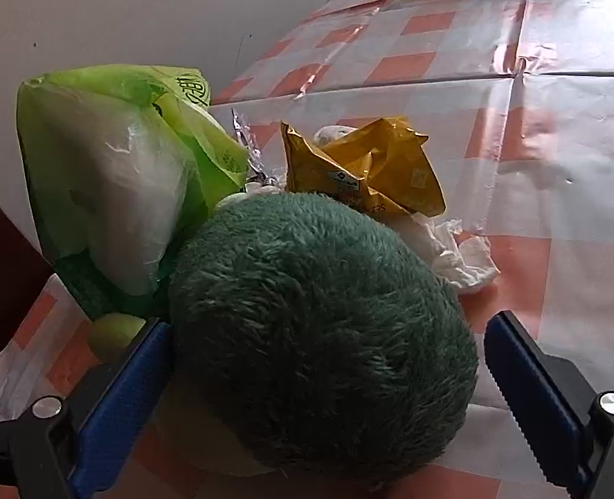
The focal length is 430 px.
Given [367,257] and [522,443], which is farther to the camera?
[522,443]

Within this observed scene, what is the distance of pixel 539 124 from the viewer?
23.0 centimetres

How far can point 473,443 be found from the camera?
13.5cm

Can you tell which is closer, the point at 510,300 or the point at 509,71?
the point at 510,300

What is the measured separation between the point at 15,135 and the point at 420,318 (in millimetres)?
574

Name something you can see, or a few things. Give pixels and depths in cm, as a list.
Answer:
- green plush toy [324,341]: 8.8 cm
- crumpled tissue [459,251]: 18.0 cm
- green bag [123,174]: 11.0 cm
- yellow snack packet [372,167]: 16.9 cm

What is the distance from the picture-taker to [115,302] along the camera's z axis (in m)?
0.129

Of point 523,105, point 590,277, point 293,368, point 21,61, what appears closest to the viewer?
point 293,368

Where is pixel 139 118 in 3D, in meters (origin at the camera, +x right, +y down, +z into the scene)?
(-0.049, -0.037, 0.113)

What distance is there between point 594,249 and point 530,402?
117 millimetres

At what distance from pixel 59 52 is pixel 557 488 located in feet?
2.180

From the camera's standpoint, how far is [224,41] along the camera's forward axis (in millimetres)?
701

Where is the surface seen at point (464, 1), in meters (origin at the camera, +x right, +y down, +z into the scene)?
(0.187, -0.292, 0.419)

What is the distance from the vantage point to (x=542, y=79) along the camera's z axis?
10.17 inches

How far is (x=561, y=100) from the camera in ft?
0.774

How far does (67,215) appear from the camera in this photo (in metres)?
0.120

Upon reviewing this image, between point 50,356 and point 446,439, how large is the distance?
0.283 metres

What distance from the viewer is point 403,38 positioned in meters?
0.398
